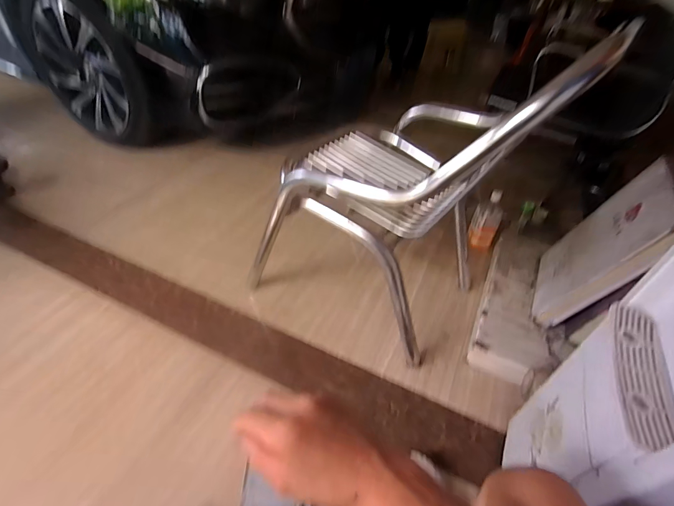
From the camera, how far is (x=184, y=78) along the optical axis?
159.5cm

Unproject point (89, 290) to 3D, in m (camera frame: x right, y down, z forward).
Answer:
(-0.733, 0.110, 1.082)

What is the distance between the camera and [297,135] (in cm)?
164.9

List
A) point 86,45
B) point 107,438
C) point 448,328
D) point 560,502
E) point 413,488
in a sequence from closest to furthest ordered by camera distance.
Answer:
point 413,488 → point 560,502 → point 107,438 → point 448,328 → point 86,45

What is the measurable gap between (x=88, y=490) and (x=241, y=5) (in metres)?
1.621

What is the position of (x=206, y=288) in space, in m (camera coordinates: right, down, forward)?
(-0.418, 0.115, 1.171)

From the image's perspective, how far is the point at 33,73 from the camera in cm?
179.2

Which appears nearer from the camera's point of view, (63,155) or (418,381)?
(418,381)

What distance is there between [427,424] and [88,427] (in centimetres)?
76.8

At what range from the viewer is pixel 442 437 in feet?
2.718

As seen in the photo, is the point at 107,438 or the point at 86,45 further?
the point at 86,45

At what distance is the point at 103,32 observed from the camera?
4.605ft

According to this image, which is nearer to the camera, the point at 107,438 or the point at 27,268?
the point at 107,438

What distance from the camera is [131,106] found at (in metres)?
1.506

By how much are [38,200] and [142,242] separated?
20.57 inches

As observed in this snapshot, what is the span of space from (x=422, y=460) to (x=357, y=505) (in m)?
0.551

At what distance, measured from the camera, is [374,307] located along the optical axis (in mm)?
1100

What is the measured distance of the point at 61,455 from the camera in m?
0.775

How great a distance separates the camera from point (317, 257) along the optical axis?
1.218 m

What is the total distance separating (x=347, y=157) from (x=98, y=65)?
1.218m

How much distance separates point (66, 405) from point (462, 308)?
1051 mm

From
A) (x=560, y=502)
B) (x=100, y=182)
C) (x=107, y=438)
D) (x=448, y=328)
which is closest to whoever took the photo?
(x=560, y=502)

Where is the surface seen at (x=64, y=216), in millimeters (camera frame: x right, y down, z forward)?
(-1054, -141, 1413)
